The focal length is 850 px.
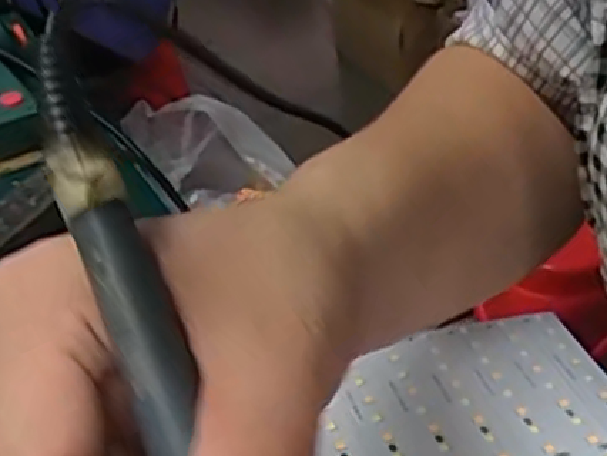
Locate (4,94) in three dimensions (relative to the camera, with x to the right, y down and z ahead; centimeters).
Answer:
(-15.9, -7.1, 46.2)

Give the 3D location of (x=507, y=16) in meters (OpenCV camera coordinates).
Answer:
(0.076, -0.078, 0.317)

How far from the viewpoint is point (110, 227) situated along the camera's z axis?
167 millimetres

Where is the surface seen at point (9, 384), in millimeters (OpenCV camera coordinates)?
(-56, 30, 162)

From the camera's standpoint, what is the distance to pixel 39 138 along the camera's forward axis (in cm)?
46.4

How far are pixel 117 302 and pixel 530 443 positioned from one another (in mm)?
183

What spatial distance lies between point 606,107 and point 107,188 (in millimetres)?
145

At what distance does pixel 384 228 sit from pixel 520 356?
0.425 feet

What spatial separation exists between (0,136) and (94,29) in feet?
2.402

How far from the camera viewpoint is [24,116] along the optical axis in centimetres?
46.0

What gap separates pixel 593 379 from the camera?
322mm

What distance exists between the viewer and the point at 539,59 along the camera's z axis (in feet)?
1.027

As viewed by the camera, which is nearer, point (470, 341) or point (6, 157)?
point (470, 341)

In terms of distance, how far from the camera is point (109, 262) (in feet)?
0.541

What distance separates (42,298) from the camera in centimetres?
17.3

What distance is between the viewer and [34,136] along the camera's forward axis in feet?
1.513

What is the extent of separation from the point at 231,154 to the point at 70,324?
0.622 metres

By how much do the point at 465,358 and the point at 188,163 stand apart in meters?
0.487

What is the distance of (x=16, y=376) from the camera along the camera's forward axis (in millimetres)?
162
